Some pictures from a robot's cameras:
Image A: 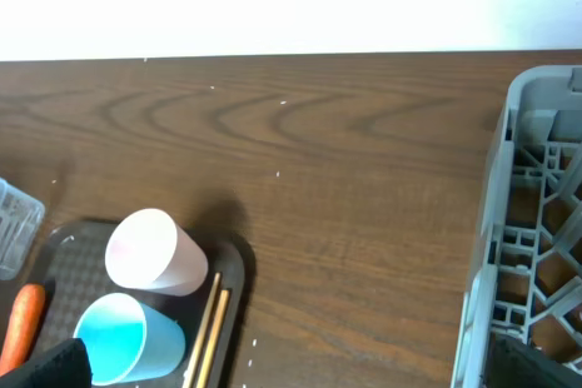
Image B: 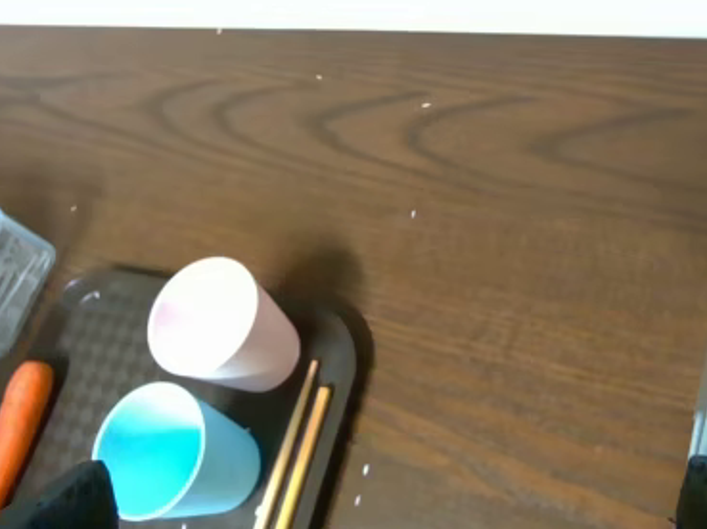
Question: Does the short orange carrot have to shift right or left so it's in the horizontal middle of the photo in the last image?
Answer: right

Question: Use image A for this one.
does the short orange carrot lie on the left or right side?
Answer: left

